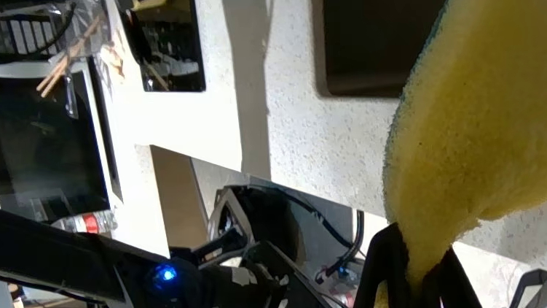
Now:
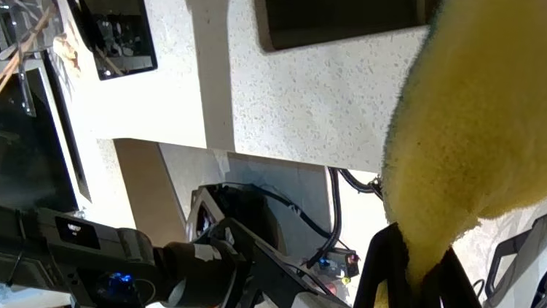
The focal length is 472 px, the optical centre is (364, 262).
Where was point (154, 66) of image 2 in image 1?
[202, 87]
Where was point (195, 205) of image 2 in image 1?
[219, 204]
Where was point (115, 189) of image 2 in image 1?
[148, 192]
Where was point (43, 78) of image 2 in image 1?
[86, 79]
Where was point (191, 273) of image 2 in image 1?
[228, 296]
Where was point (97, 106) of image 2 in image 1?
[138, 114]
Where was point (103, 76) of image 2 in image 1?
[147, 87]
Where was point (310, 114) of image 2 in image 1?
[363, 163]
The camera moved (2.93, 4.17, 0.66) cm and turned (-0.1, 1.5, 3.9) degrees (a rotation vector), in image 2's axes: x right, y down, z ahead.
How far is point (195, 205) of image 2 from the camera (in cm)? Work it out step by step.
In image 1: (219, 204)
Lens distortion: small
With the camera's turn undone = (219, 204) rotated by (0.1, -1.5, -3.9) degrees = (202, 213)
Parallax in y = 213 − 205 = 8 px, too small to triangulate
Estimated depth ≈ 239.7 cm
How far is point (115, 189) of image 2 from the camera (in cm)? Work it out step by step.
In image 1: (148, 192)
Lens distortion: small
With the camera's turn undone = (148, 192) rotated by (0.1, -1.5, -3.9) degrees = (128, 206)
Parallax in y = 206 − 189 = 17 px
Pixels from centre = 206 − 262 = -56 px
Depth = (focal length × move down − pixels from centre × move ahead) ÷ parallax = (472 × 4.17 − (-56) × 0.66) ÷ 17 = (1968.24 − (-36.96)) ÷ 17 = 2005.2 ÷ 17 = 118.0 cm
